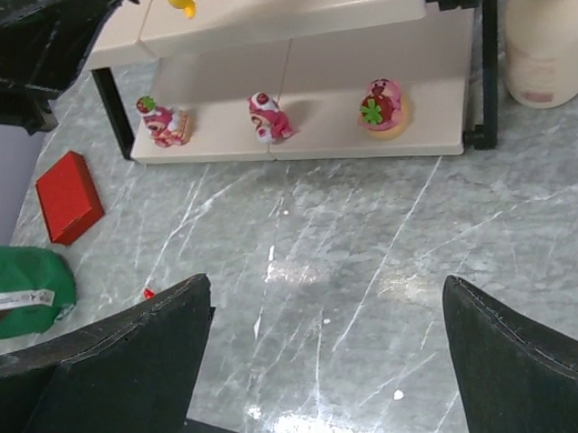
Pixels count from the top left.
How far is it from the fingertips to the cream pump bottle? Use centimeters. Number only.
32.6
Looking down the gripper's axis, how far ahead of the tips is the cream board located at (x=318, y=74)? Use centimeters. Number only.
41.2
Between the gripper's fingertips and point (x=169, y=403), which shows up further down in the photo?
point (x=169, y=403)
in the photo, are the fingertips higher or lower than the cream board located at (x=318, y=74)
lower
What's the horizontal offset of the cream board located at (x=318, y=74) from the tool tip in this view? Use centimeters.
left: 2.5
